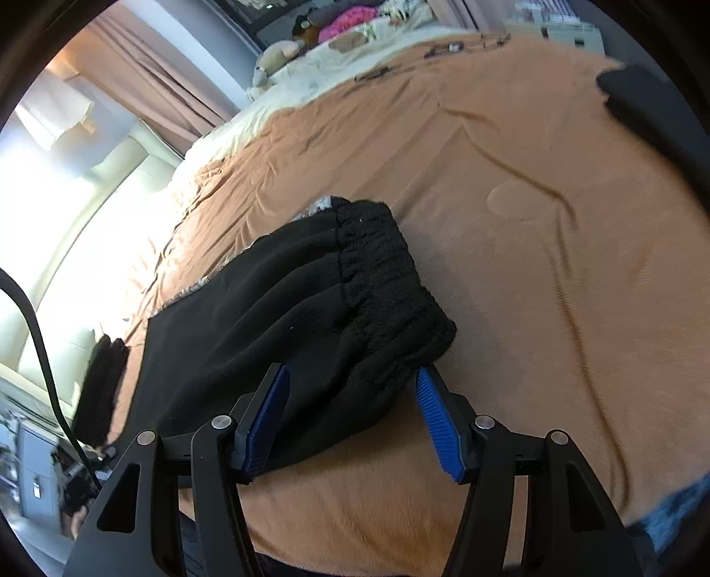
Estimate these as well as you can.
What's the camera depth reading for the spot at pixel x=224, y=97 (mm)?
Answer:
Approx. 1187 millimeters
Depth of the spot at pixel x=431, y=479 from the viewer (mm)?
Answer:
Approx. 149 millimeters
Estimate the camera's range to the spot at pixel x=392, y=188. (in mm)
Answer:
Approx. 309 millimeters
Compute the norm of the vector from the spot at pixel x=273, y=355 to the spot at pixel x=392, y=188. (in mm)
Answer:
Approx. 231 millimeters
Which is closer: the spot at pixel x=201, y=202, the spot at pixel x=310, y=152?
Answer:
The spot at pixel x=310, y=152
